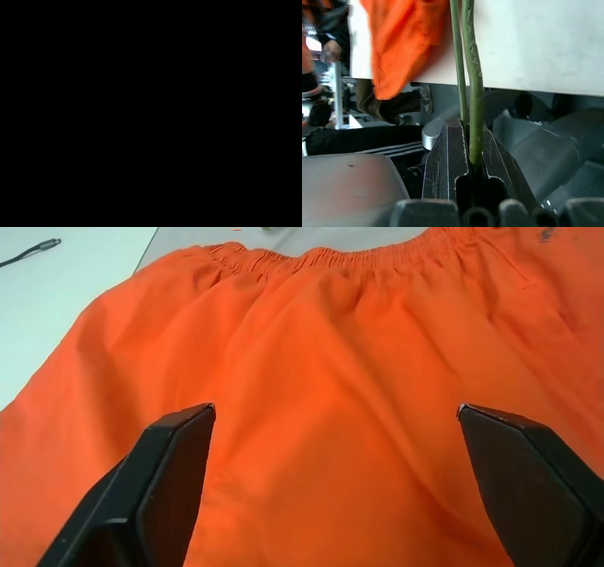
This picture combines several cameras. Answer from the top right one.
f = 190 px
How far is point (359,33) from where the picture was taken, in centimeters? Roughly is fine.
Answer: 62cm
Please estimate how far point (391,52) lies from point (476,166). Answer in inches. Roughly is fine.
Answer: 12in
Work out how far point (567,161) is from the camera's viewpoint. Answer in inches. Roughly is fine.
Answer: 12in
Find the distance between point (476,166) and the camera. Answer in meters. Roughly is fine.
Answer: 0.06m
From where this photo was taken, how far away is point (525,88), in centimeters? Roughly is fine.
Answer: 14cm
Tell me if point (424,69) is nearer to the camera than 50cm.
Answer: yes
